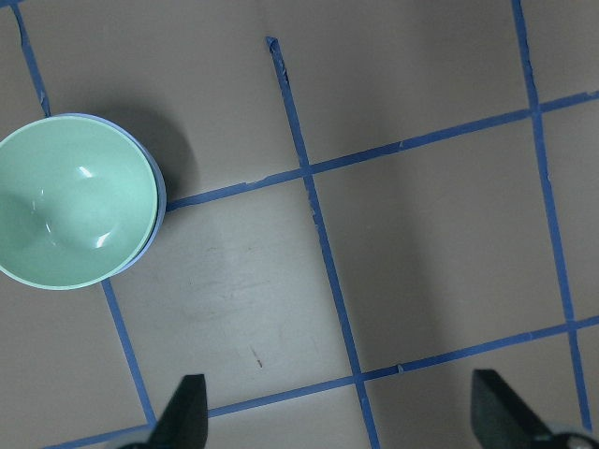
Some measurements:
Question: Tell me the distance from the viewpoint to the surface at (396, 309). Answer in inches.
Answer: 18.5 inches

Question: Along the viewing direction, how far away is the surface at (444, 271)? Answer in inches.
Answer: 18.2 inches

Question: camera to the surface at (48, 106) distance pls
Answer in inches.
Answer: 17.3 inches

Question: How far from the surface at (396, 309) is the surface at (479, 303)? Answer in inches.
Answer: 3.5 inches

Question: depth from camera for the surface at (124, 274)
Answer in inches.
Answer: 18.3 inches

